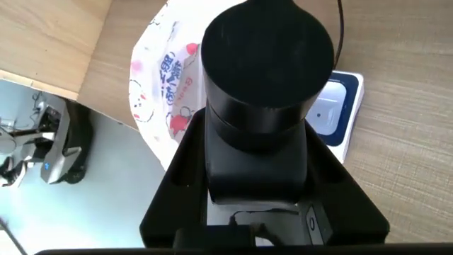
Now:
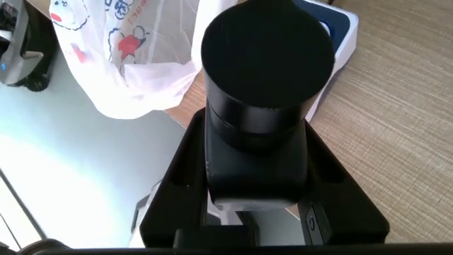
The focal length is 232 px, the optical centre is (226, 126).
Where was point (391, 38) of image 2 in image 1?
[388, 80]
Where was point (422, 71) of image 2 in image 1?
[419, 98]
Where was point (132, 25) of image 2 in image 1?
[178, 107]
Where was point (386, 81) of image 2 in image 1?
[396, 110]
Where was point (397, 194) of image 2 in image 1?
[439, 195]
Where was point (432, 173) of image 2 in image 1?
out of view
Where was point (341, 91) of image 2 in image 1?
[363, 124]
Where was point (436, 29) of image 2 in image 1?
[418, 68]
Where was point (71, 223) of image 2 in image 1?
out of view
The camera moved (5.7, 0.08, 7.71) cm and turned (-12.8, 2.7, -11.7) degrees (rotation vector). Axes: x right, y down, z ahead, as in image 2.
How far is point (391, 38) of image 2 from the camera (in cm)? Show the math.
Same point in image 1: (388, 80)
Lens distortion: small
With the camera's turn undone = (388, 80) rotated by (12.8, -2.7, 11.7) degrees = (392, 60)
Shift in y = 60 - 38 = 22 px
Pixels from centre = 60 - 126 = -66 px
Depth = (focal length * move down - pixels from centre * move ahead) / shift = (232 * 0.08 - (-66) * 7.71) / 22 = (18.56 - (-508.86)) / 22 = 527.42 / 22 = 24.0 cm
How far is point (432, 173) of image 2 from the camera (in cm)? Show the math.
Same point in image 1: out of view, so can't triangulate
Estimated depth ≈ 21.2 cm
